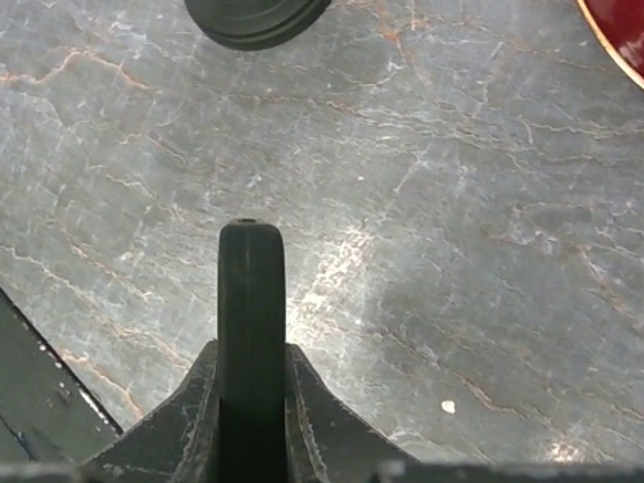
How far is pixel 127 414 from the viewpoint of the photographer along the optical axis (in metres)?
0.370

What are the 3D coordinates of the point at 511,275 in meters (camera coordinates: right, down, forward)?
(0.097, 0.018, 0.320)

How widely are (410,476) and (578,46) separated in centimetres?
34.3

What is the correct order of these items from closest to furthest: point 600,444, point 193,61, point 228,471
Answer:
point 228,471 → point 600,444 → point 193,61

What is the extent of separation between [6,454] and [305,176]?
0.281m

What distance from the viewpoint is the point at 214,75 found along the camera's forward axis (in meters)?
0.396

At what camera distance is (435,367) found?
322 millimetres

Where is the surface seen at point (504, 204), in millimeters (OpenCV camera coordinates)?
(95, -19, 328)

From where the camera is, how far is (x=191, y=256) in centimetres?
37.7

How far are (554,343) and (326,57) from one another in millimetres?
210

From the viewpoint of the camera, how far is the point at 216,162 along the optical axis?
0.384m

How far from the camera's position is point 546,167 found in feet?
1.067

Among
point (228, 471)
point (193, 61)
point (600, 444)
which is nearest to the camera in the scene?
point (228, 471)

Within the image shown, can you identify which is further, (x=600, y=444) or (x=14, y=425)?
(x=14, y=425)

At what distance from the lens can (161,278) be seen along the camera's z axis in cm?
38.0

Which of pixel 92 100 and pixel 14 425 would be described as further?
pixel 92 100

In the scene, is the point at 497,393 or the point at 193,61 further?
the point at 193,61

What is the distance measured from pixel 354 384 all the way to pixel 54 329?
0.706 ft

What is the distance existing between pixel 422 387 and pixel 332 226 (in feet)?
0.339

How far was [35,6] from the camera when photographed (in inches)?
17.98

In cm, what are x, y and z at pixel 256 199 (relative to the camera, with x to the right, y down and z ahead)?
(-4.1, -2.6, 37.1)

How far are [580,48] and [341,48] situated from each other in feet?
0.428

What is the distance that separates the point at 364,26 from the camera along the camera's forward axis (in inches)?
14.56
